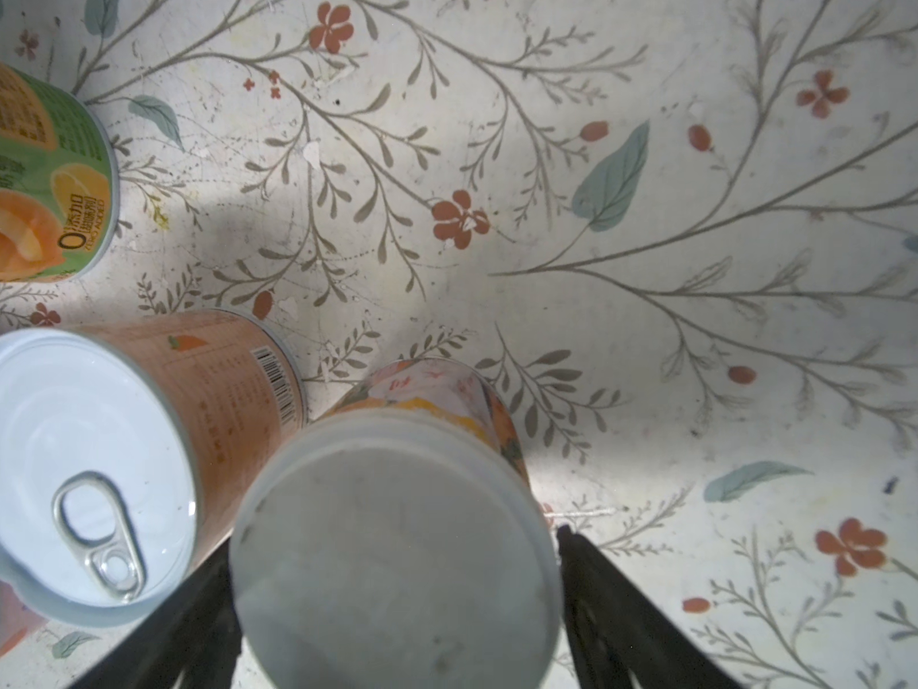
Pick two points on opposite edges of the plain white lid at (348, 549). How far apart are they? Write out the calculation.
Real span ≈ 6.1 cm
Edges: (231, 549), (552, 549)
Apparent span = 552 - 231 = 321 px
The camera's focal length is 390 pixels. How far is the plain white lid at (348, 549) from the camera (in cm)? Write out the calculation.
Distance = focal length · real span / apparent span = 390 · 6.1 / 321 = 7.4 cm
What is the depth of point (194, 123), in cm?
14.5
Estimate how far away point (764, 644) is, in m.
0.13
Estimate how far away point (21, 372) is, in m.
0.10
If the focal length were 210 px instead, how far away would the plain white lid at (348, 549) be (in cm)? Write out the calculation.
Distance = focal length · real span / apparent span = 210 · 6.1 / 321 = 4.0 cm
